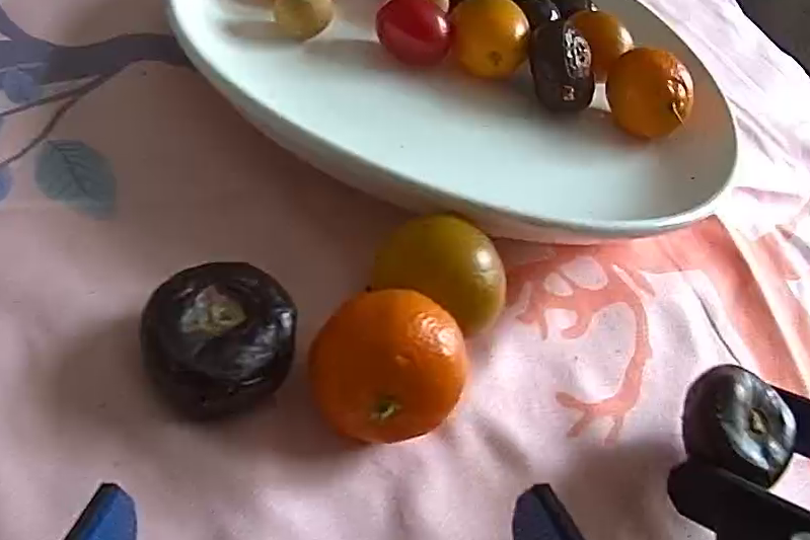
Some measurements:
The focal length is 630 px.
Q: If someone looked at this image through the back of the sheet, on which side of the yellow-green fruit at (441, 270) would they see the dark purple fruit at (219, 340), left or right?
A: Right
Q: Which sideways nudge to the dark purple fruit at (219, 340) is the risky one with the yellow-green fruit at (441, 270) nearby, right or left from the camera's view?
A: Right
